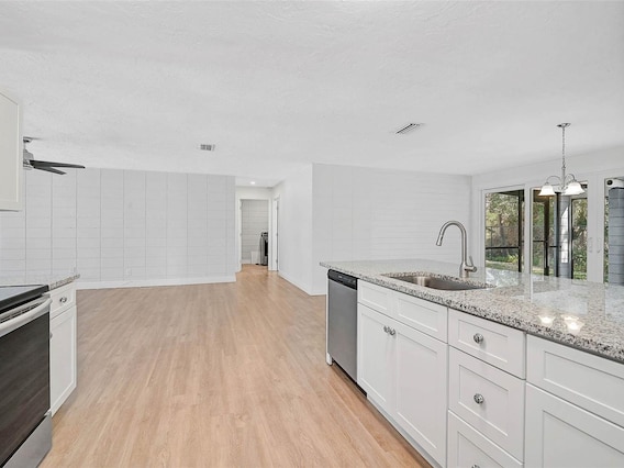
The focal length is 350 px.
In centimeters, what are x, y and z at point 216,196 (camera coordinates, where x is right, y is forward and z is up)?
(-207, 774, 83)

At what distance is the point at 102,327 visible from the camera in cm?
430

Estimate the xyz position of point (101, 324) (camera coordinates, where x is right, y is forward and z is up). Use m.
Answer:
(-2.61, 4.45, -1.13)

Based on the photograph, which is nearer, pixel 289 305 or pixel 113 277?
pixel 289 305

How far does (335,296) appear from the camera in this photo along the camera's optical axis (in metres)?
2.93

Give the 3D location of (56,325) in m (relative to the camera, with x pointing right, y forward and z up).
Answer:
(-1.56, 2.20, -0.56)

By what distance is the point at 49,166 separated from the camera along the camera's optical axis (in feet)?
11.5

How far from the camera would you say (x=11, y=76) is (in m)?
2.75

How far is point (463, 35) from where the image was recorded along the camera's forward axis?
2.07 meters

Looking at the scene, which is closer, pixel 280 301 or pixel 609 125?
pixel 609 125

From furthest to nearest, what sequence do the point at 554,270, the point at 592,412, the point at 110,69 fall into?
1. the point at 554,270
2. the point at 110,69
3. the point at 592,412

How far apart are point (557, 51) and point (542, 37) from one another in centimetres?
26

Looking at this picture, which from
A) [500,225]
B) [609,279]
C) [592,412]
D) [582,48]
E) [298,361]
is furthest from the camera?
[500,225]

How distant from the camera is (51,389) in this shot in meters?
2.14

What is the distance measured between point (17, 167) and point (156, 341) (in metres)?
2.28

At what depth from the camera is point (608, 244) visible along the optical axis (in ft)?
16.4

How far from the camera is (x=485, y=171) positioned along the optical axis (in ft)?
23.2

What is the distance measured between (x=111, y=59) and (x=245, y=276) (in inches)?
257

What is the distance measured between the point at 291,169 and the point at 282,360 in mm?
4369

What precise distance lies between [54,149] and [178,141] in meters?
2.11

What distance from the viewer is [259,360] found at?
318cm

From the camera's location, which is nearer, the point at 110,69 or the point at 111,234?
the point at 110,69

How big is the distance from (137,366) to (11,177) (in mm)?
1838
